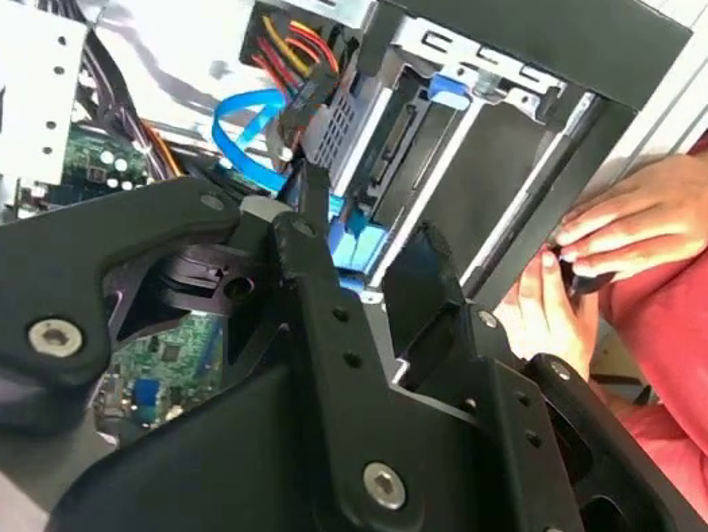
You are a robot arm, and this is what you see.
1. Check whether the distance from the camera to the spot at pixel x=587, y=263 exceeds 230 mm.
Yes
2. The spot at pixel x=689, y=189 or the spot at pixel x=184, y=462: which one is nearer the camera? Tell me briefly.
The spot at pixel x=184, y=462, by the look of it.
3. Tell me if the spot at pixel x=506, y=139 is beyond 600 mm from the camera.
No
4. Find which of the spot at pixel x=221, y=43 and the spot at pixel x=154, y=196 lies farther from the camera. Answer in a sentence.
It's the spot at pixel x=221, y=43.
